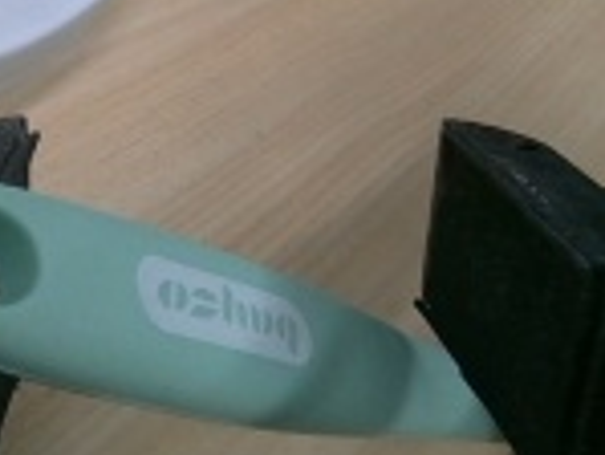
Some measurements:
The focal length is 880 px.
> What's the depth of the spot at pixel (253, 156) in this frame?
roughly 17.8 cm
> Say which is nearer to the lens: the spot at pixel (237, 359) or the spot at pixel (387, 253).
the spot at pixel (237, 359)
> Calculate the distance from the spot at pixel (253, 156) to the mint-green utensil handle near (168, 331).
roughly 9.8 cm
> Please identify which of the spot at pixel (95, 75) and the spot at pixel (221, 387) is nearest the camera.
the spot at pixel (221, 387)
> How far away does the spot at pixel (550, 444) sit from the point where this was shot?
roughly 8.8 cm
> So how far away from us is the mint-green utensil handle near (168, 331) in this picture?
roughly 8.3 cm
